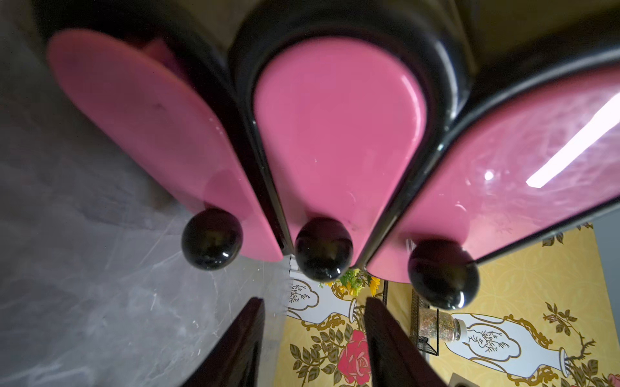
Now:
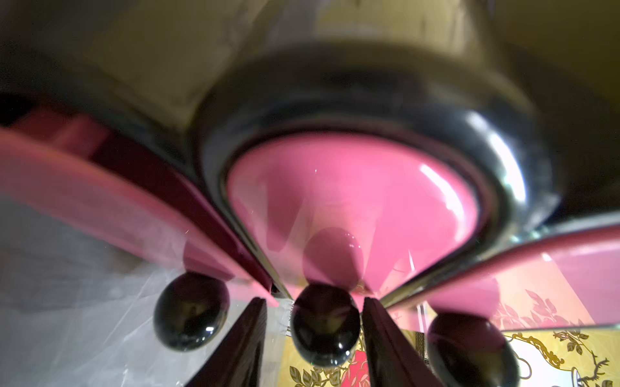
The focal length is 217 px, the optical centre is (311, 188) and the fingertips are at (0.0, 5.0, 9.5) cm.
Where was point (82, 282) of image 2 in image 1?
[126, 206]
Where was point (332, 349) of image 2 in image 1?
[328, 266]
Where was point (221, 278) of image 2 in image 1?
[237, 216]
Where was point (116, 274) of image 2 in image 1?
[149, 208]
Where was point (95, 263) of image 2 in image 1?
[134, 194]
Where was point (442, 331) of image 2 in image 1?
[420, 253]
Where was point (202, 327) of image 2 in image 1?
[220, 253]
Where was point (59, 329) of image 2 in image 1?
[110, 240]
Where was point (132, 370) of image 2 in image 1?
[160, 295]
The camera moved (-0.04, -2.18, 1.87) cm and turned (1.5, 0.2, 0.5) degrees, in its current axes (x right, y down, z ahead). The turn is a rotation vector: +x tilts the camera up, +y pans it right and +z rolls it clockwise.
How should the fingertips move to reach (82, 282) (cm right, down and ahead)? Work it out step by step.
In image 1: (126, 206)
Lens distortion: small
Corrected for the turn = (126, 206) rotated by (-1.5, -0.2, -0.5) degrees = (124, 213)
Parallax in y = 213 − 282 = -69 px
Pixels from centre = 213 − 188 = 25 px
Depth = (focal length × move down − pixels from centre × move ahead) / parallax = (217 × (-2.18) − 25 × 1.87) / (-69) = (-473.06 − 46.75) / (-69) = -519.81 / (-69) = 7.5 cm
Right of the camera ≈ -8.0 cm
Down from the camera ≈ 3.1 cm
Offset = (right, down, depth) − fingertips = (-8.0, 3.1, 7.5) − (0.0, 5.0, 9.5) = (-8.0, -1.9, -2.0) cm
Would closing now pinch that exact spot? no
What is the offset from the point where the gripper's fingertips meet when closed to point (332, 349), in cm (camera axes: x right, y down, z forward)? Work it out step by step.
In image 1: (328, 266)
Lens distortion: small
Corrected for the turn = (328, 266) rotated by (-1.5, -0.2, -0.5) degrees = (328, 272)
Parallax in y = 272 − 349 = -77 px
Pixels from centre = 272 − 188 = 84 px
Depth = (focal length × move down − pixels from centre × move ahead) / parallax = (217 × (-2.18) − 84 × 1.87) / (-77) = (-473.06 − 157.08) / (-77) = -630.14 / (-77) = 8.2 cm
Right of the camera ≈ 0.8 cm
Down from the camera ≈ 5.7 cm
Offset = (right, down, depth) − fingertips = (0.8, 5.7, 8.2) − (0.0, 5.0, 9.5) = (0.8, 0.7, -1.3) cm
Would closing now pinch that exact spot? yes
